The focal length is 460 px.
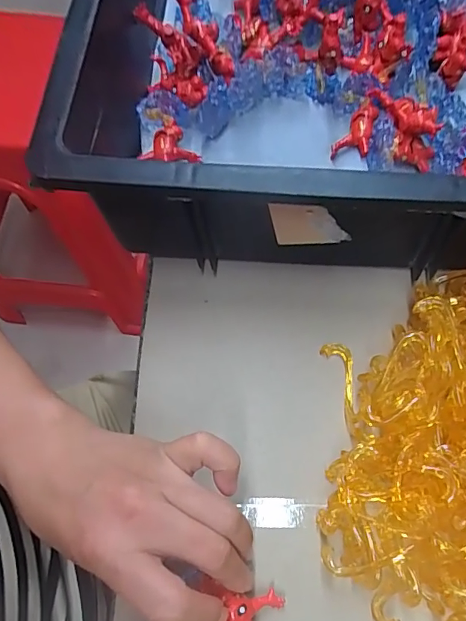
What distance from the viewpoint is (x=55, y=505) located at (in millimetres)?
212

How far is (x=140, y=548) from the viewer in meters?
0.189

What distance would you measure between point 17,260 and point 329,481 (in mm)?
1433

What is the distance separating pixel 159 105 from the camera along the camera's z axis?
1.281 feet

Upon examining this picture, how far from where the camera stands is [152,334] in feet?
1.070

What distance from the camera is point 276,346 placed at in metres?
0.309

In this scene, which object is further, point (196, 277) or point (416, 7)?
point (416, 7)

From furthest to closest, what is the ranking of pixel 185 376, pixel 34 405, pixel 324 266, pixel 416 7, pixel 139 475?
pixel 416 7, pixel 324 266, pixel 185 376, pixel 34 405, pixel 139 475

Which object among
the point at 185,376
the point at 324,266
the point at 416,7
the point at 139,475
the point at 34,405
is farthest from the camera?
the point at 416,7

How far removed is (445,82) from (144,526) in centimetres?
37.4

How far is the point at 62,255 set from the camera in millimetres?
1497

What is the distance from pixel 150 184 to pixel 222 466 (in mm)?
149

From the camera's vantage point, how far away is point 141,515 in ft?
0.644

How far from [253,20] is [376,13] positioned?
106 mm

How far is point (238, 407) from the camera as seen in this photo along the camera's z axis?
0.950 feet

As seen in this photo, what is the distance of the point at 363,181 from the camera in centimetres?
24.9

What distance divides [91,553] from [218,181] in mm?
189

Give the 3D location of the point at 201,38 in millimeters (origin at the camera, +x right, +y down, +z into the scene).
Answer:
(-16, -181, 395)

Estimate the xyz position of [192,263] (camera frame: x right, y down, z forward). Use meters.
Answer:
(-0.025, -0.023, 0.353)

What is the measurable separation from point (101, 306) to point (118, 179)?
2.905ft

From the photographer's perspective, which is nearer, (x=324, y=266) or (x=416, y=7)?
(x=324, y=266)

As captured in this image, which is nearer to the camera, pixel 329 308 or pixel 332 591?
pixel 332 591

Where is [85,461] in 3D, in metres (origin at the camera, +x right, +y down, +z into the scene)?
(-0.070, 0.079, 0.223)
